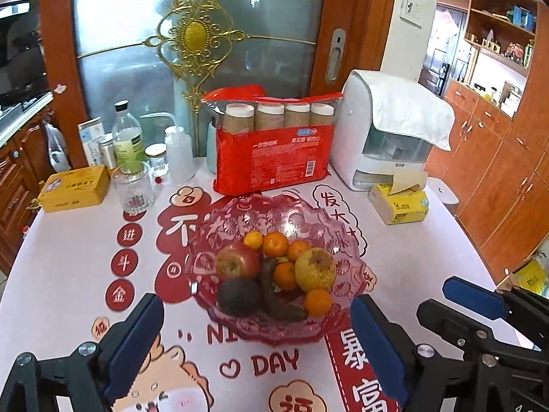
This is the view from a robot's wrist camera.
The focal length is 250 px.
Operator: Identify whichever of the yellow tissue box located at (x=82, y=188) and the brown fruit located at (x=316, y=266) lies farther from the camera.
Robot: I'd go with the yellow tissue box.
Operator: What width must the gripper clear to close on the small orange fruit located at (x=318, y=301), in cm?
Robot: Close to 4 centimeters.
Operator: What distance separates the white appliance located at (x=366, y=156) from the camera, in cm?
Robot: About 51 centimeters from the camera.
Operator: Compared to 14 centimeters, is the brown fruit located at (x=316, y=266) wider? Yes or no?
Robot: No.
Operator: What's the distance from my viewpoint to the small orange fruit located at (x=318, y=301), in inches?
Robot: That's 13 inches.
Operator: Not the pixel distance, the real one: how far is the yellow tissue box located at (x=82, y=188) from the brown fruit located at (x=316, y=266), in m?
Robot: I get 0.52 meters.
